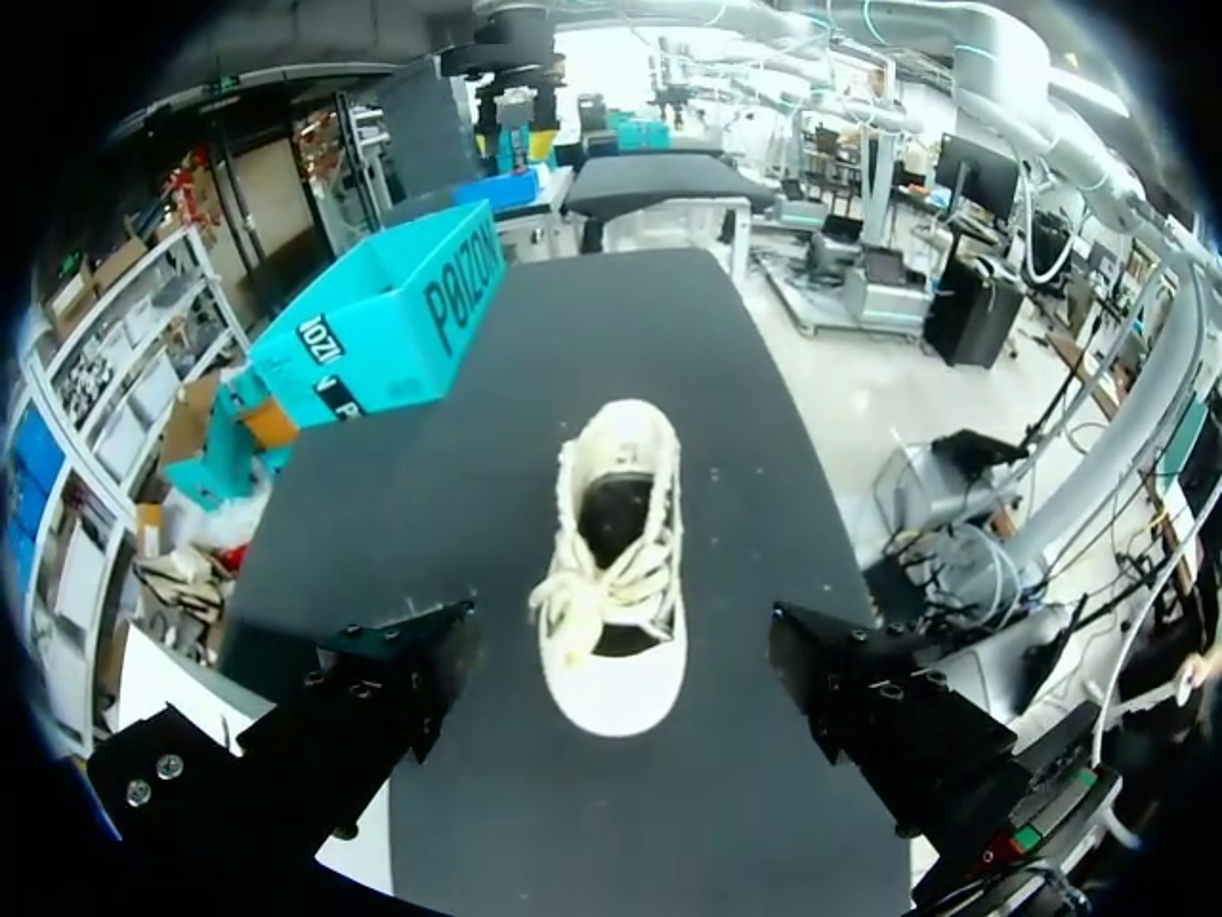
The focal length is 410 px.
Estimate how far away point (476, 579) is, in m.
0.308
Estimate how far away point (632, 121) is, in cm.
258.6
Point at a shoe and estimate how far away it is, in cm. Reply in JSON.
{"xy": [608, 600], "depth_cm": 21.7}
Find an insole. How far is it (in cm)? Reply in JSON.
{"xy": [613, 516], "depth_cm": 25.4}
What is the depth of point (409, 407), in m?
0.451
